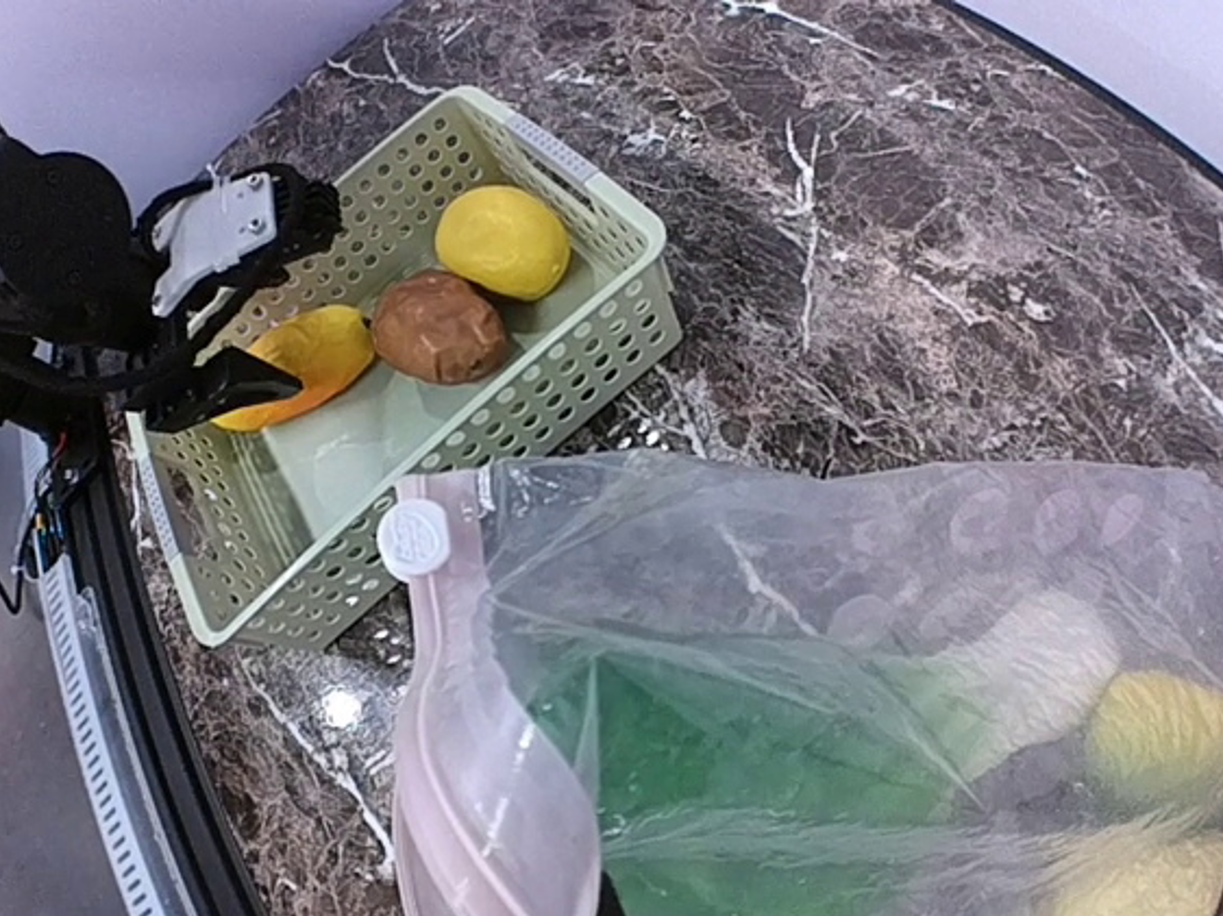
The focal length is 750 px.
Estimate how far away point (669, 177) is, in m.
0.421
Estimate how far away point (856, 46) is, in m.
0.404
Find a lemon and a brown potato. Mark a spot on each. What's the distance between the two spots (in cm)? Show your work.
Lemon: pixel (499, 238), depth ~ 38.2 cm
Brown potato: pixel (438, 331), depth ~ 37.2 cm
Difference across the image ~ 6.3 cm
Depth difference = 38.2 - 37.2 = 1.0 cm
Distance = sqrt(difference across the image**2 + depth difference**2) = sqrt(6.3**2 + 1.0**2) = 6.4 cm
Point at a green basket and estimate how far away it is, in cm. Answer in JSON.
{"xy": [268, 516], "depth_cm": 44.4}
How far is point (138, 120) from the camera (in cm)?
59.6
